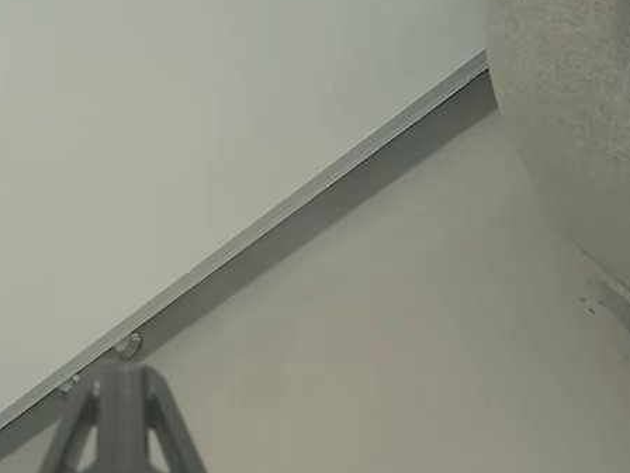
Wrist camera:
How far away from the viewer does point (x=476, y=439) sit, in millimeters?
It's about 533 millimeters away.
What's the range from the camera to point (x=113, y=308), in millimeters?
About 709 millimeters from the camera.
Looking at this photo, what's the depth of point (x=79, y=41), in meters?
That's 0.556 meters.
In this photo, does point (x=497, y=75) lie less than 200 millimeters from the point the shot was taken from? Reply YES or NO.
NO
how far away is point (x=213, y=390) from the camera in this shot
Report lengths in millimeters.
Maybe 694 millimeters.
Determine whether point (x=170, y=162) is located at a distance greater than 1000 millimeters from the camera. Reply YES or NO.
NO
